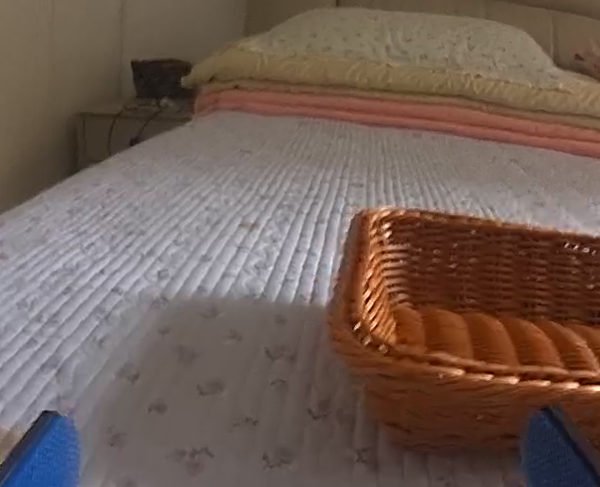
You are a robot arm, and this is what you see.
[request] Camera-to-spot at pixel (516, 263) range? In m, please. No need to be exact. Just the number.
[reply] 0.35
[request] How much larger is the depth of the spot at pixel (463, 67) than that of the spot at pixel (422, 243)? In m, please. No need to be exact. Just the number.
[reply] 0.79
[request] Checking: how far is the spot at pixel (57, 138) from the spot at pixel (422, 243)? In m, please. No need to be exact. Just the number.
[reply] 1.56
[request] If you measured from the camera, would the spot at pixel (556, 289) or the spot at pixel (477, 376) be closer?
[reply] spot at pixel (477, 376)
[request] Would you say the spot at pixel (57, 138) sits under 1 m away from the camera?
[reply] No.
[request] Estimate depth: the spot at pixel (225, 408). In m, please. No need to be exact. Just the number.
[reply] 0.26
